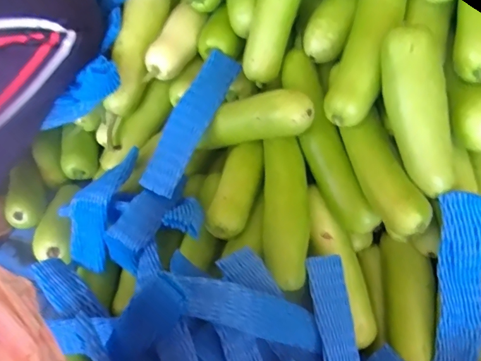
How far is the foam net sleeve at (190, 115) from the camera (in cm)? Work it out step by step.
Edge pixels: (225, 55), (152, 191)
Physical span ~ 22.1 cm
Span in pixels = sqrt((225 - 152)**2 + (191 - 55)**2) = 154 px
Focal length ~ 460 px
Distance = focal length * physical span / span in pixels = 460 * 22.1 / 154 = 66.0 cm
